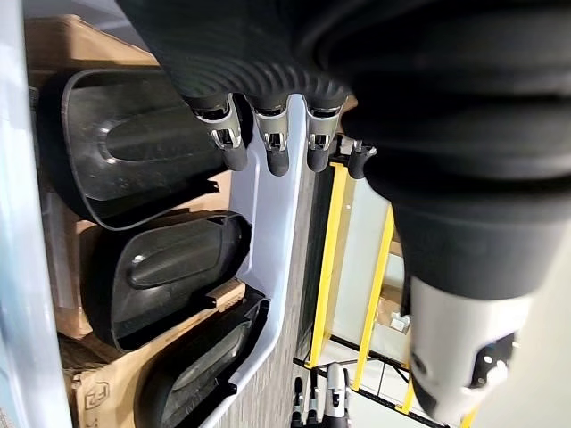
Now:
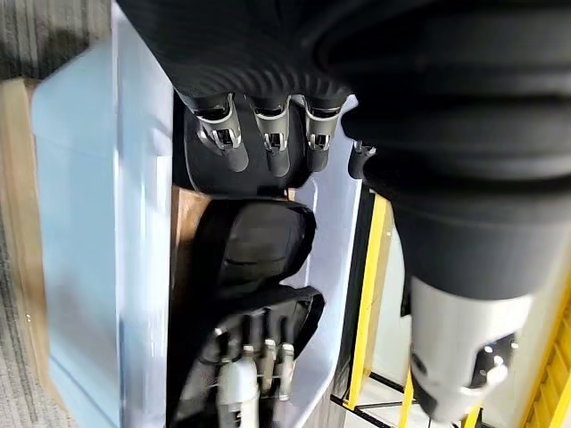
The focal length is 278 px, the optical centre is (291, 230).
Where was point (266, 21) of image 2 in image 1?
on the gripper
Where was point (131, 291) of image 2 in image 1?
[5, 271]
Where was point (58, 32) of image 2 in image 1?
out of view
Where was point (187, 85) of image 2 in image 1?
on the gripper
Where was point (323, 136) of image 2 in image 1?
on the gripper
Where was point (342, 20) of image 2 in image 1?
on the gripper
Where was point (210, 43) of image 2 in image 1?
on the gripper
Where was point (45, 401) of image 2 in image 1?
out of view
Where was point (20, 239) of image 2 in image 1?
out of view
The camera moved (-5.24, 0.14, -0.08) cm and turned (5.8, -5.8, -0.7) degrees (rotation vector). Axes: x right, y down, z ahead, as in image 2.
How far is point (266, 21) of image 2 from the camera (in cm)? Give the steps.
In image 1: it moves with the camera, so can't triangulate
Depth ~ 6.0 cm
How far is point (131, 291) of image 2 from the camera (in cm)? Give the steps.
In image 1: (5, 271)
Lens distortion: small
Without the rotation = (5, 271) rotated by (-5.8, 5.8, 0.7) degrees = (53, 292)
Shift in x = 53 - 131 = -78 px
Pixels from centre = 53 - 291 = -238 px
Depth = (focal length * move right - pixels from centre * move ahead) / shift = (278 * (-5.24) - (-238) * (-0.08)) / (-78) = (-1456.72 - 19.04) / (-78) = -1475.76 / (-78) = 18.9 cm
